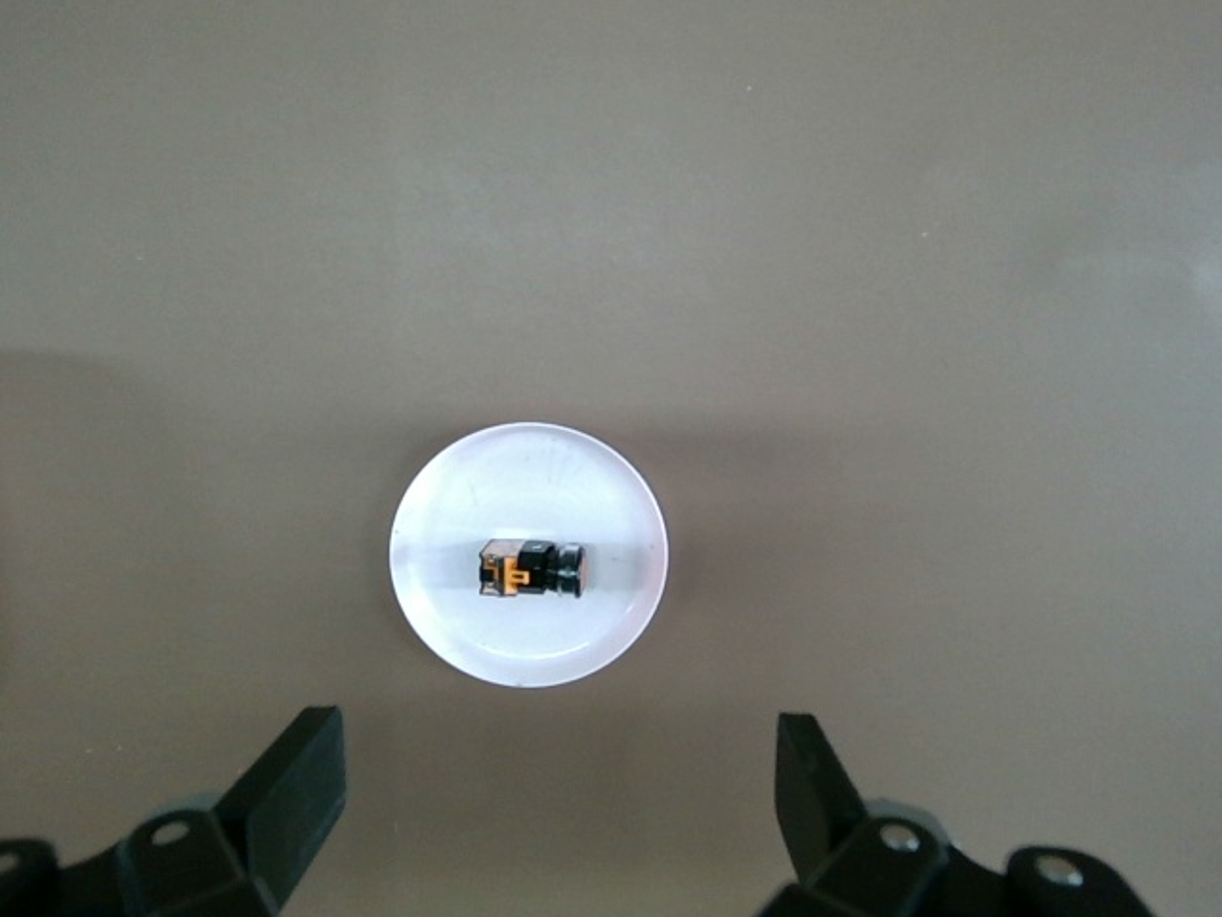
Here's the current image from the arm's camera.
Input: I need the width of the small white plate at (545,482).
A: 184 mm B: 337 mm
Output: A
